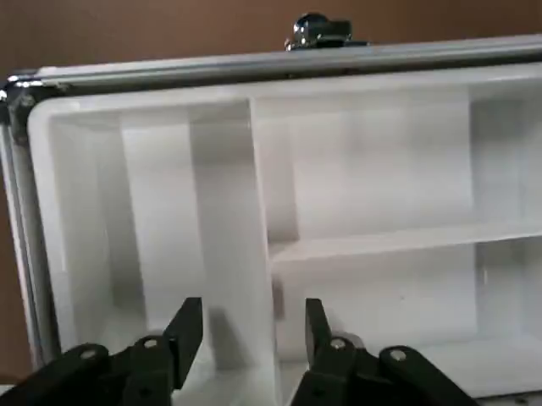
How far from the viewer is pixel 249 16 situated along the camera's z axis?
23.3 centimetres

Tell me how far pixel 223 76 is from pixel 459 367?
17.2cm

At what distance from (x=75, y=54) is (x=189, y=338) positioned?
0.708ft

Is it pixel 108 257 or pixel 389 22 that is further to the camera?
pixel 389 22

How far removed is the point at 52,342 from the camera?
0.129 m

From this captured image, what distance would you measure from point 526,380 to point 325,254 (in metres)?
0.106

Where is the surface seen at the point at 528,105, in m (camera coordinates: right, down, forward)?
(0.128, -0.051, 0.163)

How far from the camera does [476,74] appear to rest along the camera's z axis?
0.135m

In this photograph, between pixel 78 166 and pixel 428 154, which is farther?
pixel 428 154

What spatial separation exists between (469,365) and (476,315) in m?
0.028

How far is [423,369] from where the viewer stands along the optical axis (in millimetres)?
93

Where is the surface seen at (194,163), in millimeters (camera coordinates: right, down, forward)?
(-38, -22, 161)

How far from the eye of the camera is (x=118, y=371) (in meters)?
0.097

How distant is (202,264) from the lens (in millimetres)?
167

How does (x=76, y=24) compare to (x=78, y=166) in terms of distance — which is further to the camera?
(x=76, y=24)

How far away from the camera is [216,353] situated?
166 mm

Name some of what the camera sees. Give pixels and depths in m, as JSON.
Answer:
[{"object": "partition", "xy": [263, 245], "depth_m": 0.152}]

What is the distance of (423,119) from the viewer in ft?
0.539
